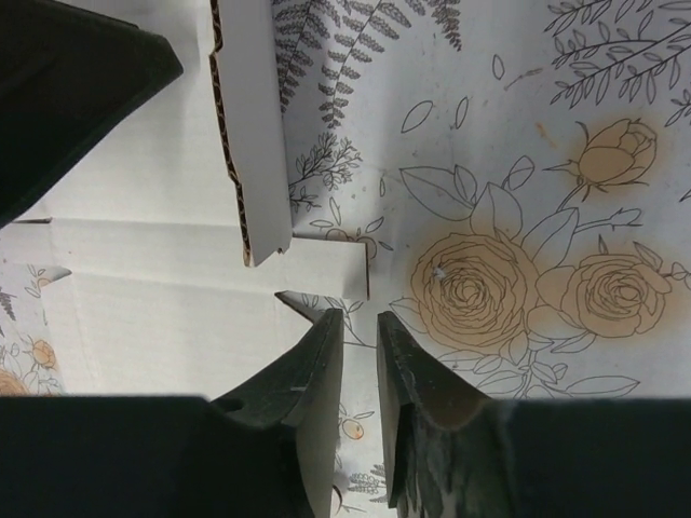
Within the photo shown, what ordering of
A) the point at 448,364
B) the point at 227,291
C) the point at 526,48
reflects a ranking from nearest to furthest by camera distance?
the point at 526,48
the point at 448,364
the point at 227,291

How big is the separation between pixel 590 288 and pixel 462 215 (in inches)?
1.68

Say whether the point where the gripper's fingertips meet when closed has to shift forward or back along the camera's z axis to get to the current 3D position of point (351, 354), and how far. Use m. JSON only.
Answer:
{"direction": "forward", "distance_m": 0.026}

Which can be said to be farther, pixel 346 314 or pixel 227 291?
pixel 227 291

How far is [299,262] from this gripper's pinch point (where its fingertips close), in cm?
3.7

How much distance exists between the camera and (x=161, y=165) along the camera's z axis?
0.610ft

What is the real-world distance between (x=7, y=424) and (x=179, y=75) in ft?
0.473

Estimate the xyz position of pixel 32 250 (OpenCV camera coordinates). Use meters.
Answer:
(-0.156, -0.004, 0.236)

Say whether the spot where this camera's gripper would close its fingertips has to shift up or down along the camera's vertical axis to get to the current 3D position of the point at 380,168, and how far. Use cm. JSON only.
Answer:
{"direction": "up", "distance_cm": 4.9}

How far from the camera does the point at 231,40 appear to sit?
0.125 meters

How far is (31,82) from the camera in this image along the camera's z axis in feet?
0.406

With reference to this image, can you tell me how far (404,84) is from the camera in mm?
139

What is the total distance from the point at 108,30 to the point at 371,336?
0.125 metres

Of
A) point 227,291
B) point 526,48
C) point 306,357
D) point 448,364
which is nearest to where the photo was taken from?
point 306,357

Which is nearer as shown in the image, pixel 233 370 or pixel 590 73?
pixel 590 73

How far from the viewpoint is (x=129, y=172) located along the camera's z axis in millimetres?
194

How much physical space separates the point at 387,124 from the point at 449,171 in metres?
0.024

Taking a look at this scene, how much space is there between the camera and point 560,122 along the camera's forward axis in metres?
0.125

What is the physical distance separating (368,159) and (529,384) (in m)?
0.090

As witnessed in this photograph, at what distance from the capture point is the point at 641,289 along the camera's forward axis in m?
0.128

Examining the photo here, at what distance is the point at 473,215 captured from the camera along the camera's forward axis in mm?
142

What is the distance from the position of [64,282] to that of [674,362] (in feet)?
0.839

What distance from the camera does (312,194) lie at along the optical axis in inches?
6.39

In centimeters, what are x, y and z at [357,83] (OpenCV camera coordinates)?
(0.4, -5.4, 14.5)

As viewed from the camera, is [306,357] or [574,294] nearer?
[306,357]

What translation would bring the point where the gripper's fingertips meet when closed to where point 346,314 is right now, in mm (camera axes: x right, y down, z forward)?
(-4, 0, 22)

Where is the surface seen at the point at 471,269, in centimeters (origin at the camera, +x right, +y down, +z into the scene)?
(4.0, 0.3, 14.6)
